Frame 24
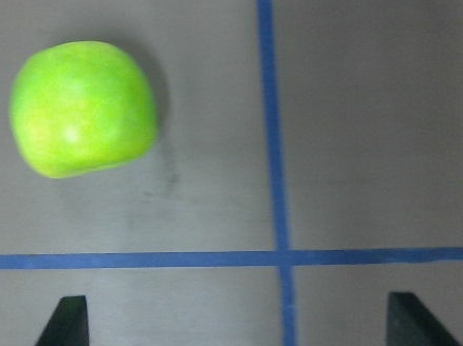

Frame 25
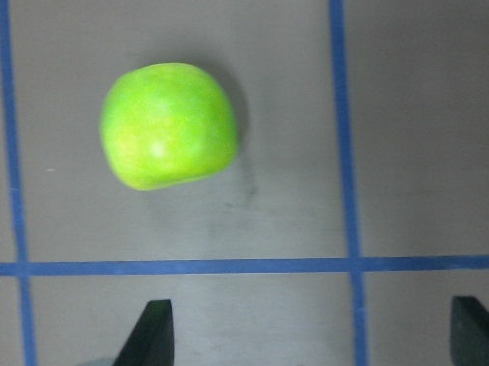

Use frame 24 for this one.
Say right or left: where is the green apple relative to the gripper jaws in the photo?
Left
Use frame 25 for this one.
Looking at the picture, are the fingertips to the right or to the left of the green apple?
Right
